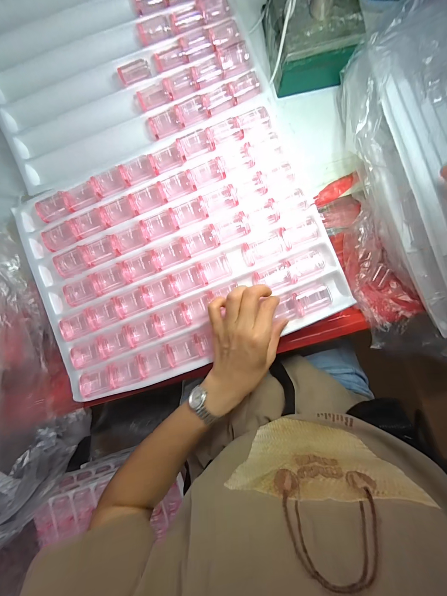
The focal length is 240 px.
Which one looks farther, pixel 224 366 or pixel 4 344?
pixel 4 344

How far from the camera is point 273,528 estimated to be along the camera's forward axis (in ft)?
0.605

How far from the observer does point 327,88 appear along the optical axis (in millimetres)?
394

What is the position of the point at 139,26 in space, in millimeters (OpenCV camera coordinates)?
(-122, -398, 355)

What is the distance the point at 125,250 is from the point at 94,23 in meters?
0.423

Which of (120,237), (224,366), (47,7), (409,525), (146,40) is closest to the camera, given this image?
(409,525)

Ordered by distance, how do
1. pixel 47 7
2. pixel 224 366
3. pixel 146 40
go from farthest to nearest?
pixel 47 7
pixel 146 40
pixel 224 366

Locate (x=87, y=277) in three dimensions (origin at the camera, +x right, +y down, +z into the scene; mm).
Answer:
(-185, -28, 331)

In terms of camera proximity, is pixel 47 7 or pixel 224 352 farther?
pixel 47 7

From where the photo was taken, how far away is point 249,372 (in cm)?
26.7

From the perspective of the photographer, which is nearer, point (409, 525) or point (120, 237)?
point (409, 525)

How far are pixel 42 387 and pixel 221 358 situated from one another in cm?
29.0

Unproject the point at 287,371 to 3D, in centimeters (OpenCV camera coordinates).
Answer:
(10.2, 11.7, 38.6)

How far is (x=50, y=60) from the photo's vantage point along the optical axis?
0.397 metres

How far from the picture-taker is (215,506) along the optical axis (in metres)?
0.207

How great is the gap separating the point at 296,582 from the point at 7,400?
0.412m

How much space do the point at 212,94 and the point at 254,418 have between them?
0.464m

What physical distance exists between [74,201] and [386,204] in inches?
17.14

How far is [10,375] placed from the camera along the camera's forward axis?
0.352m

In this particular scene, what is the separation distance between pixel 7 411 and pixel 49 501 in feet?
0.902

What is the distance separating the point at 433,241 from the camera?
306 mm

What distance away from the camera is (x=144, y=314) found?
32.9 cm

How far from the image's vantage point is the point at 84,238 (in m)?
0.340
